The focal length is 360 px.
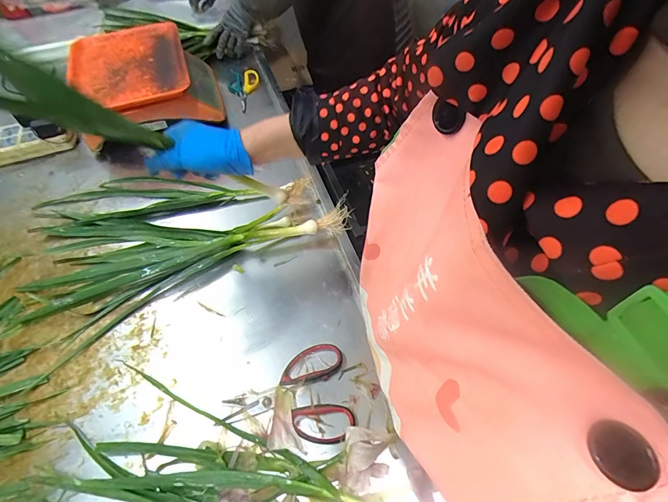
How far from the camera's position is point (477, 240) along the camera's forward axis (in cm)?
16.9

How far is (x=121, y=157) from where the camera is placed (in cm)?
75.5

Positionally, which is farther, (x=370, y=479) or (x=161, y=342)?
(x=161, y=342)

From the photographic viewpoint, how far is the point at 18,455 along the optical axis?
454 mm

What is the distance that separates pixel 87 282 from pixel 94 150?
32.5 cm

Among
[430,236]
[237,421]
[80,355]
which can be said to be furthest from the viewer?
[80,355]

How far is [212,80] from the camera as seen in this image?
88.9 cm

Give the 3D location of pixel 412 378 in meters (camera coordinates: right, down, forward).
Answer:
(0.062, 0.101, 0.283)

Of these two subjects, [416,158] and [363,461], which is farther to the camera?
[363,461]

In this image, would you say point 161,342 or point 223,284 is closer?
point 161,342

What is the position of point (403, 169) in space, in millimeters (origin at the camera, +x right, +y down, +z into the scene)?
(56, -67, 291)

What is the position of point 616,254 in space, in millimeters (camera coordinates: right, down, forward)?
(104, 1, 132)

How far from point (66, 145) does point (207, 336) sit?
55.6 centimetres

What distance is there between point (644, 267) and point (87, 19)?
1.376 metres

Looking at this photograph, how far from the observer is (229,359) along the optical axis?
0.526 meters

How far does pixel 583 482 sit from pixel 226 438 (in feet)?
1.377

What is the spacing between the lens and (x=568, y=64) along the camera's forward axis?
13.7 centimetres

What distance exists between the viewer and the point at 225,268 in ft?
2.044

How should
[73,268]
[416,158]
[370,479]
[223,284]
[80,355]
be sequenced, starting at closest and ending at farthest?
1. [416,158]
2. [370,479]
3. [80,355]
4. [73,268]
5. [223,284]

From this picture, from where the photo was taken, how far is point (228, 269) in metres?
0.629

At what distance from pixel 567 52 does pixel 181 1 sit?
130.5cm

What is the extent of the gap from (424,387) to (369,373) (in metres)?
0.249

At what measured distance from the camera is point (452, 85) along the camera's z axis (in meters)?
0.191
